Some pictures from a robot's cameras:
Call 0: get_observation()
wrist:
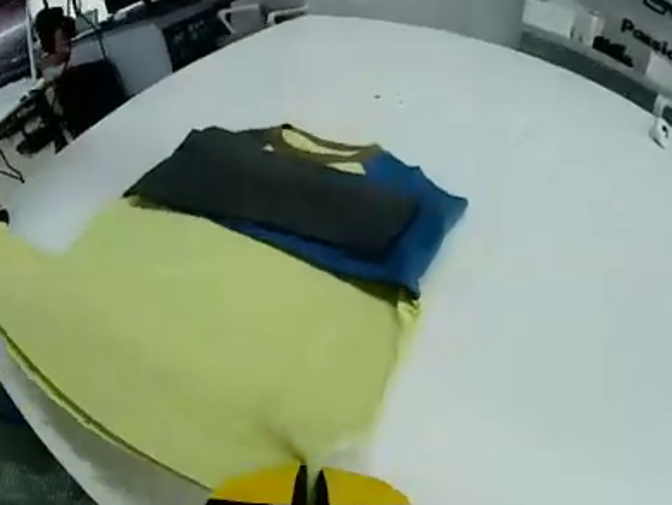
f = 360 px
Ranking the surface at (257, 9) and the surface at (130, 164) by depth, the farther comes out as the surface at (257, 9).
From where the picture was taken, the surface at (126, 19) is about 177.3 cm away.
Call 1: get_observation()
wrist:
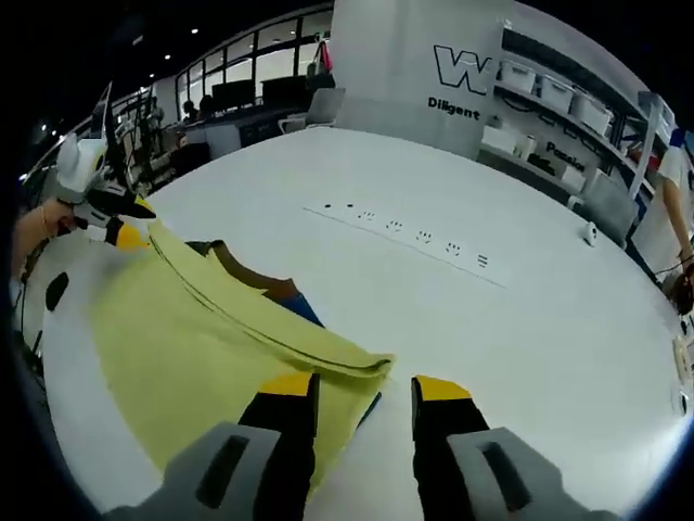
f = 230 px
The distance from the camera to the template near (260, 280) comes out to 21.2 cm.
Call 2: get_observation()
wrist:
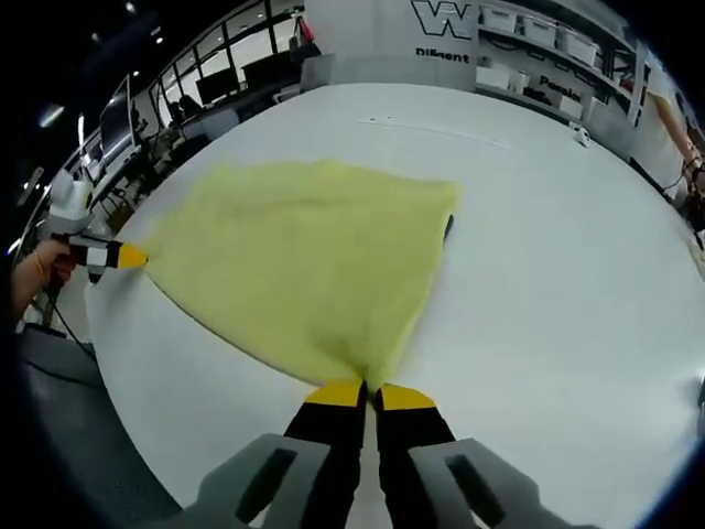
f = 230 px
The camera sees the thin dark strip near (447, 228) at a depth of 18.3 cm.
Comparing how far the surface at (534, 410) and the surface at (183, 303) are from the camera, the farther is the surface at (183, 303).
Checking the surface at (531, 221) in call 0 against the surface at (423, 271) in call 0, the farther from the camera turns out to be the surface at (531, 221) in call 0.
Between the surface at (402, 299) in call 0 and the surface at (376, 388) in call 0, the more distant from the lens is the surface at (402, 299) in call 0.
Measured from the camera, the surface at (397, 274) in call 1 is 23.9 cm away.
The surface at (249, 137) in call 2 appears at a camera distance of 41.5 cm.
